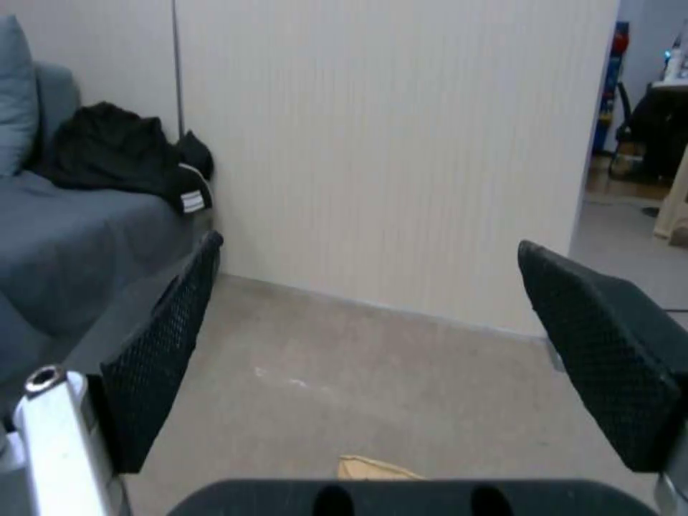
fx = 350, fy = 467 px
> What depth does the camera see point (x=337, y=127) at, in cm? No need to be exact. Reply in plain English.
Close to 110 cm.
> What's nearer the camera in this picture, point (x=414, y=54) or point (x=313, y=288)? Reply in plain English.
Point (x=414, y=54), it seems.
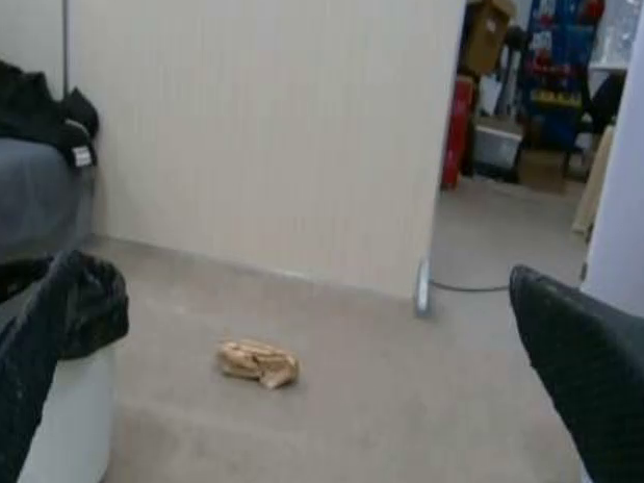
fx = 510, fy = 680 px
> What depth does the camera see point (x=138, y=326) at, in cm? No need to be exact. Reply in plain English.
Close to 127 cm.
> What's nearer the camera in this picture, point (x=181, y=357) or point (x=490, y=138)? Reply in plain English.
Point (x=181, y=357), it seems.
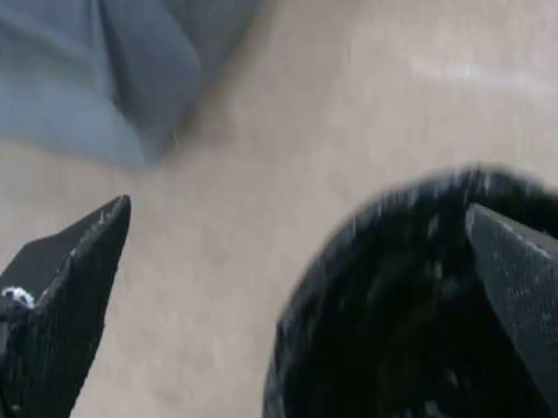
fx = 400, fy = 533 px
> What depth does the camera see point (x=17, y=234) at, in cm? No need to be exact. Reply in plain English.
Close to 63 cm.
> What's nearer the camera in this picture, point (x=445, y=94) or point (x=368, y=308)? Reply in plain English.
Point (x=368, y=308), it seems.
